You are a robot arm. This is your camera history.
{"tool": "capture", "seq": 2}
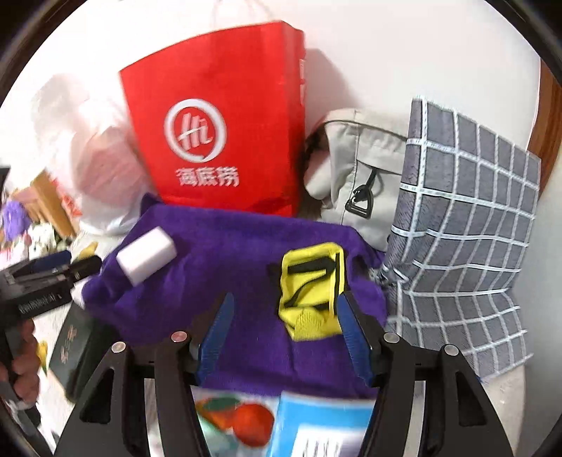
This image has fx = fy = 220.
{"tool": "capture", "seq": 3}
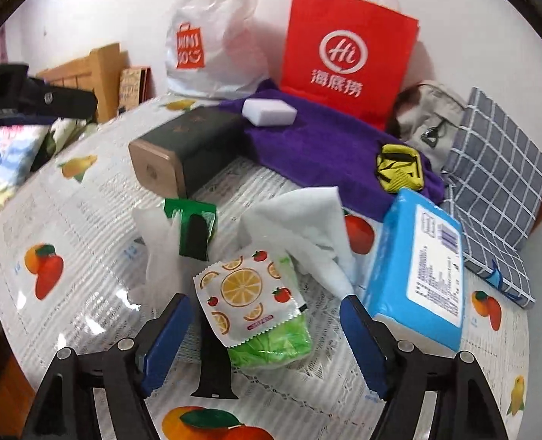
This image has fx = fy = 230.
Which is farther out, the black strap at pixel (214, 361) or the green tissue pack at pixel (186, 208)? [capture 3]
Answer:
I think the green tissue pack.
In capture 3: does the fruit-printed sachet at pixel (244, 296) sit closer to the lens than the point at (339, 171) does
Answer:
yes
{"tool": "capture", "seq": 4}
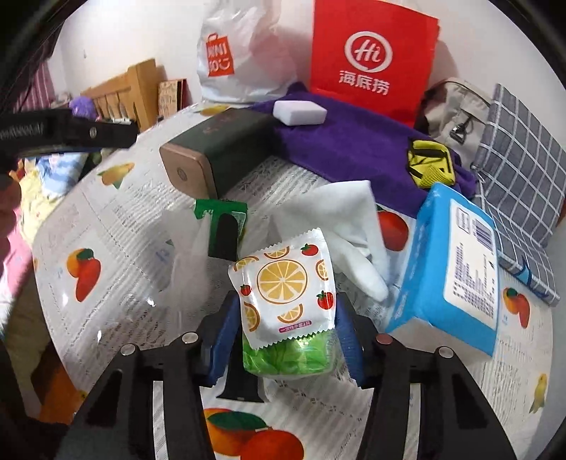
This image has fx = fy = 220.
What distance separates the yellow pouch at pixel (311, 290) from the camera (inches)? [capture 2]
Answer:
Looks like 8.8 inches.
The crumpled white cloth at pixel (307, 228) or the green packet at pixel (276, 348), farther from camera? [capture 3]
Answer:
The crumpled white cloth, it's more distant.
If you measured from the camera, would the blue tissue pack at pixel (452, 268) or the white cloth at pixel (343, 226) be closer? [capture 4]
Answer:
the blue tissue pack
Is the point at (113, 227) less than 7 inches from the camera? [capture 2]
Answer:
no
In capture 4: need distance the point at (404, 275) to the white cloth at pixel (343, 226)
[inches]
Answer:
approx 3.2 inches
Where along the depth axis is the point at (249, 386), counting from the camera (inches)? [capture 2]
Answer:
The point at (249, 386) sits about 6.8 inches away.
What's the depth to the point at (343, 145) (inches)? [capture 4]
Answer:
Roughly 12.2 inches from the viewpoint.
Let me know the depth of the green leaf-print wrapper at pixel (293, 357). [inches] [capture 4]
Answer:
It's 4.4 inches away.
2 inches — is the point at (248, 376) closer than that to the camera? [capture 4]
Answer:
no
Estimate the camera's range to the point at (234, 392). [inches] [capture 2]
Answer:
Estimated at 6.8 inches.
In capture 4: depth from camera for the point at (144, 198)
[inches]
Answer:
The depth is 9.2 inches.
